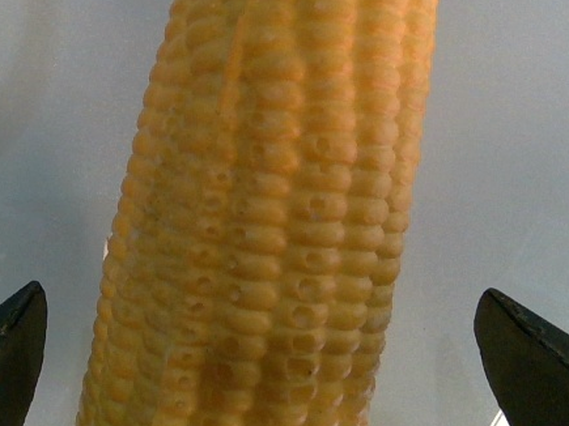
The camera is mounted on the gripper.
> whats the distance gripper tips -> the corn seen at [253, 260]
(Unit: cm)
Around 3.2 cm to the corn seen at [253, 260].
